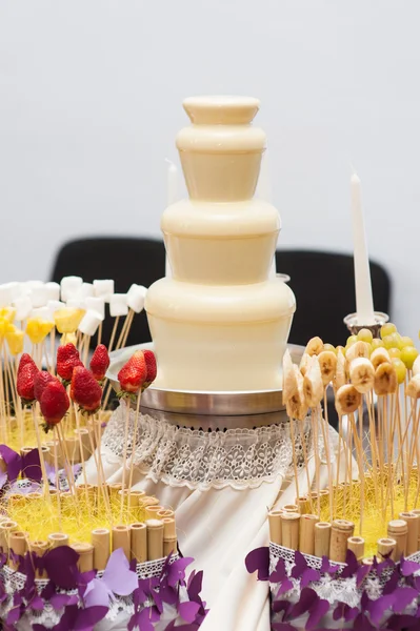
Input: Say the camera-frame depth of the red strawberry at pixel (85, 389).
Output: About 182.9 centimetres.
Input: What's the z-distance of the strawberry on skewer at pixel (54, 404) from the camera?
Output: About 179.7 centimetres.
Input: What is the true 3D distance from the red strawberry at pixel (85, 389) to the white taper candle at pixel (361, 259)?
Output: About 55.3 centimetres.
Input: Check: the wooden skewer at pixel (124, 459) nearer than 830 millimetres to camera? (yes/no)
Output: No.
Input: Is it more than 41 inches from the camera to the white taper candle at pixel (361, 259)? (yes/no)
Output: Yes.
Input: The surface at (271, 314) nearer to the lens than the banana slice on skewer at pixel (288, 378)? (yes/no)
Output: No.
